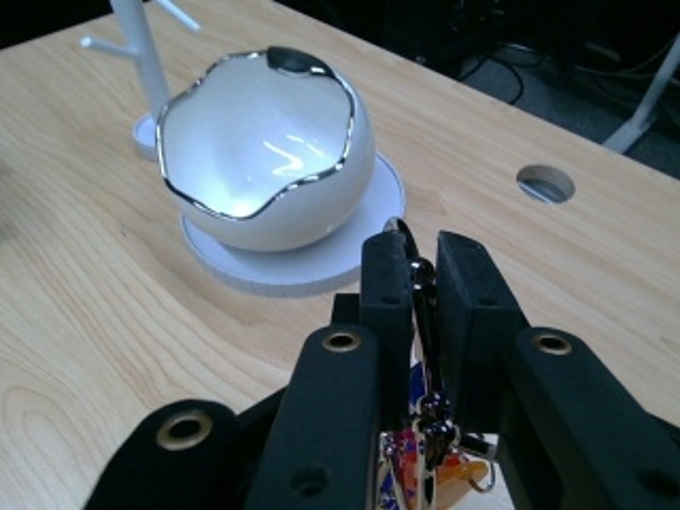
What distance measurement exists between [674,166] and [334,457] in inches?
67.99

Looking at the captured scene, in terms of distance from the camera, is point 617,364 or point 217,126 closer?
point 617,364

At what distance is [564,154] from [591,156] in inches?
1.01

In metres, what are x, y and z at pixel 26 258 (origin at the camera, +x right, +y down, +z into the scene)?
(-0.219, 0.002, 0.344)

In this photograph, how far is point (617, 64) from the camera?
1737 millimetres

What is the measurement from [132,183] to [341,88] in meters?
0.206

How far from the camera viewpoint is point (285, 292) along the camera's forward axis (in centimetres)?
31.0

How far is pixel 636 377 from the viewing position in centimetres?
26.8

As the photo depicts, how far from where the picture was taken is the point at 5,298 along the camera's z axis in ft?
1.060

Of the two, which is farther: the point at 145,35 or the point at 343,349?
the point at 145,35

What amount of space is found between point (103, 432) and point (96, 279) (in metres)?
0.110

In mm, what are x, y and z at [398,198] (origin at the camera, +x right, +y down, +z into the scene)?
(46, -43, 354)

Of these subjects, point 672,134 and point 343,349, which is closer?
point 343,349

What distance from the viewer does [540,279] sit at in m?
0.317

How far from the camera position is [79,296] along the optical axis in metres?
0.322

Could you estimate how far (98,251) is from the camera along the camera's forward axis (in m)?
0.346

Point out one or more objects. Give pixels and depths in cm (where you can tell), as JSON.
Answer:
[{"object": "ring", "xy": [421, 290]}, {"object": "bowl", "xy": [262, 160], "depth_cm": 34.3}]

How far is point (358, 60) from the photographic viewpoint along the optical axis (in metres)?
0.513
